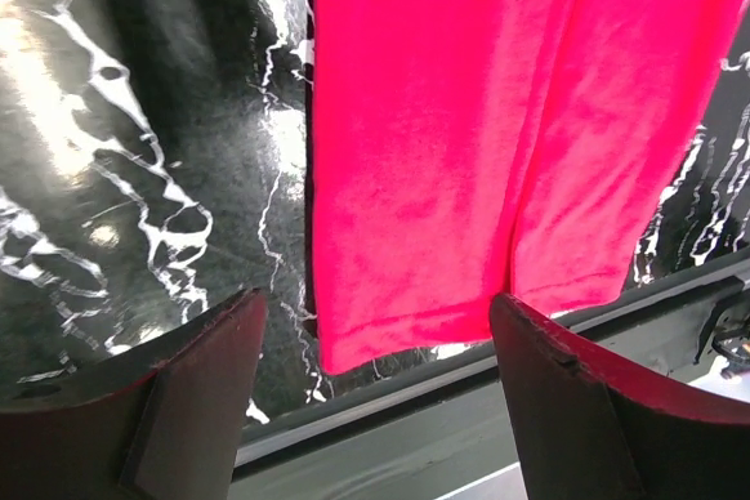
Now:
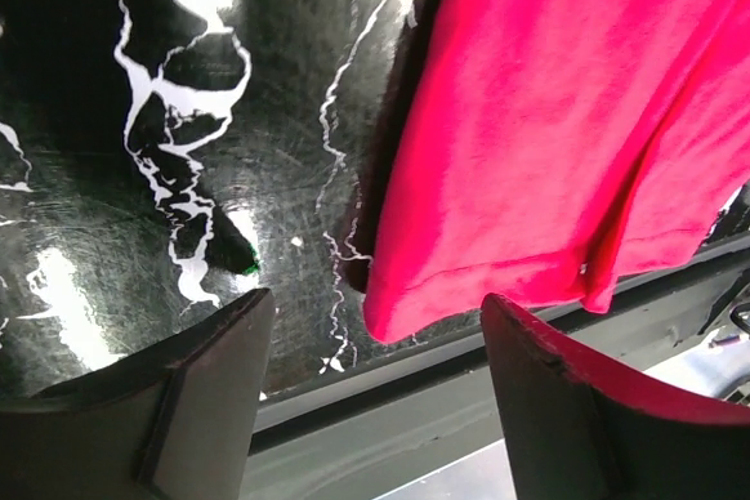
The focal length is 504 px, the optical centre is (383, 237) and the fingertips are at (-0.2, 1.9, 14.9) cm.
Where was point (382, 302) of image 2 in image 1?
[324, 344]
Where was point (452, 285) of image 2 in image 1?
[383, 331]
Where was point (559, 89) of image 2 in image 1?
[421, 197]
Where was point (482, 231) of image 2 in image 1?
[397, 292]
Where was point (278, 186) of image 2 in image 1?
[243, 277]
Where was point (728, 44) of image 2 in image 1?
[545, 148]
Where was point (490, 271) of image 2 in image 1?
[415, 319]
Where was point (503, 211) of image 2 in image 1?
[411, 277]
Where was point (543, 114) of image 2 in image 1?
[414, 212]
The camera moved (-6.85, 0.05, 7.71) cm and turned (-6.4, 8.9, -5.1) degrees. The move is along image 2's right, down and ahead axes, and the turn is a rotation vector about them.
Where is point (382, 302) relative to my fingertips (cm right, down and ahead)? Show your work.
In image 1: (324, 344)
Lens distortion: small
Without the rotation = (324, 344) rotated by (6.4, -8.9, 5.1) degrees = (237, 279)
Parallax in x = 237 - 382 = -145 px
Pixels from centre = 237 - 383 = -146 px
Depth = (focal length · move right - pixels from centre · move ahead) / parallax = (504 · (-6.85) - (-146) · 7.71) / (-145) = (-3452.4 - (-1125.66)) / (-145) = -2326.74 / (-145) = 16.0 cm
Right of the camera = (x - centre x) · depth / focal length = (382 - 383) · 16.0 / 504 = 0.0 cm
Down from the camera = (y - centre y) · depth / focal length = (302 - 237) · 16.0 / 504 = 2.1 cm
From the fingertips = (right, down, depth) - fingertips = (0.0, 2.1, 16.0) - (-0.2, 1.9, 14.9) = (0.2, 0.2, 1.1) cm
Between the fingers? maybe
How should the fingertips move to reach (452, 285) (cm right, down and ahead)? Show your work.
In image 1: (383, 331)
Lens distortion: small
Without the rotation = (383, 331) rotated by (6.4, -8.9, 5.1) degrees = (299, 271)
Parallax in x = 299 - 452 = -153 px
Pixels from centre = 299 - 383 = -84 px
Depth = (focal length · move right - pixels from centre · move ahead) / parallax = (504 · (-6.85) - (-84) · 7.71) / (-153) = (-3452.4 - (-647.64)) / (-153) = -2804.76 / (-153) = 18.3 cm
Right of the camera = (x - centre x) · depth / focal length = (452 - 383) · 18.3 / 504 = 2.5 cm
Down from the camera = (y - centre y) · depth / focal length = (285 - 237) · 18.3 / 504 = 1.7 cm
From the fingertips = (right, down, depth) - fingertips = (2.5, 1.7, 18.3) - (-0.2, 1.9, 14.9) = (2.7, -0.2, 3.4) cm
Between the fingers? no
